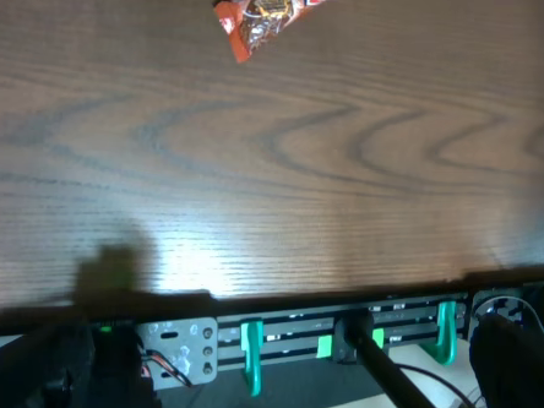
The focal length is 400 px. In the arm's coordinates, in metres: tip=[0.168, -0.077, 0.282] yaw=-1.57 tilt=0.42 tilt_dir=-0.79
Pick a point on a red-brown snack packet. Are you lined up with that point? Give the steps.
Red-brown snack packet: pixel (255, 16)
Going straight down, the gripper lands at: (183, 180)
Offset right in the picture ≈ 0.064 m
Offset up in the picture ≈ 0.146 m
Picture right, in the arm's axes = (cos(yaw), sin(yaw)) = (cos(-1.57), sin(-1.57)) = (0.001, -1.000)
Picture up, in the arm's axes = (-sin(yaw), cos(yaw)) = (1.000, 0.001)
Move = offset right × picture right + offset up × picture up = 0.064 × (0.001, -1.000) + 0.146 × (1.000, 0.001) = (0.146, -0.064) m
New position = tip + move = (0.168, -0.077) + (0.146, -0.064) = (0.314, -0.141) m
Distance to move = √(0.146² + (-0.064)²) = 0.159 m
Lined up (within 0.02 m)? 0.159 ≥ 0.02, so no
